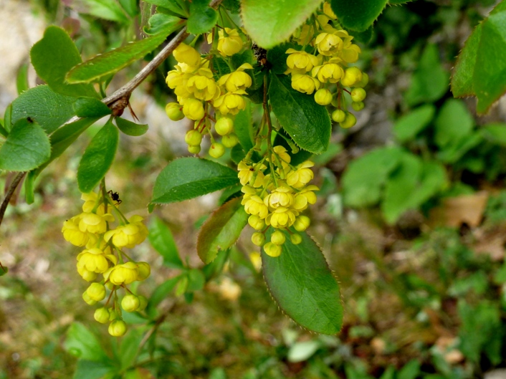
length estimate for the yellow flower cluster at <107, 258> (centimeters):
5
